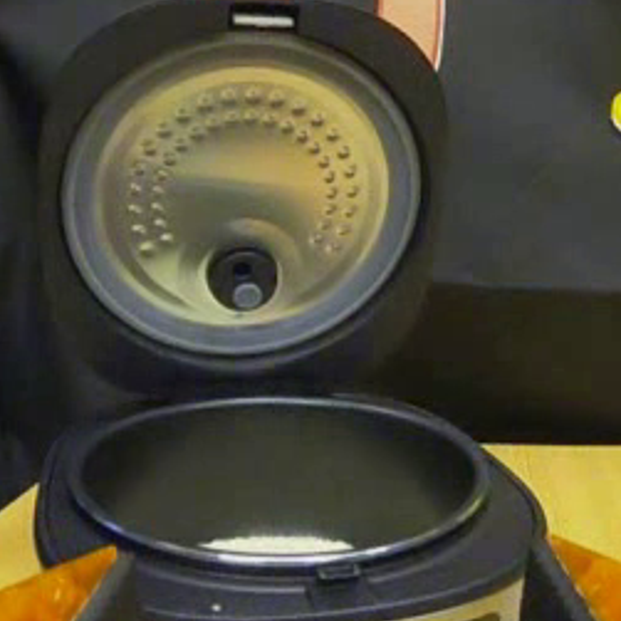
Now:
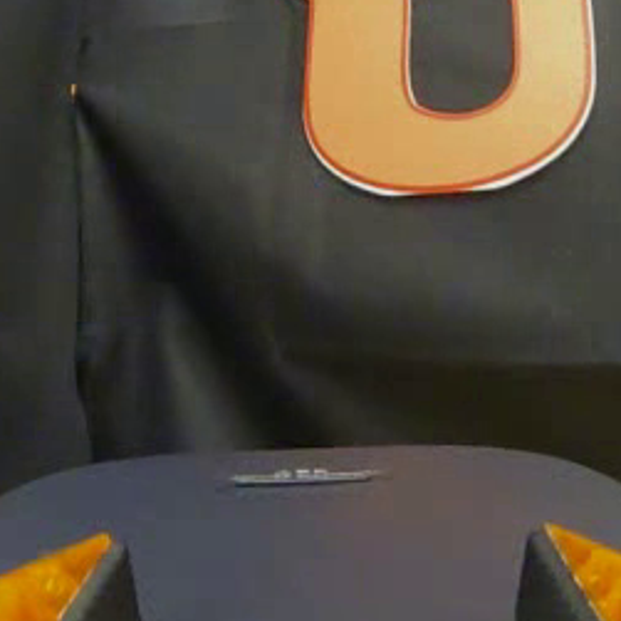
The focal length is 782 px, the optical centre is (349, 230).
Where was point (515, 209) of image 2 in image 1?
hidden
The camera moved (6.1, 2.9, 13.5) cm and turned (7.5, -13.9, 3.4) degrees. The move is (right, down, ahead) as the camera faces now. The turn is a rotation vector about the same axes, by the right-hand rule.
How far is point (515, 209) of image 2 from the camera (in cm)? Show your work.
In image 1: hidden, so can't triangulate
Depth by eye ≈ 61.2 cm
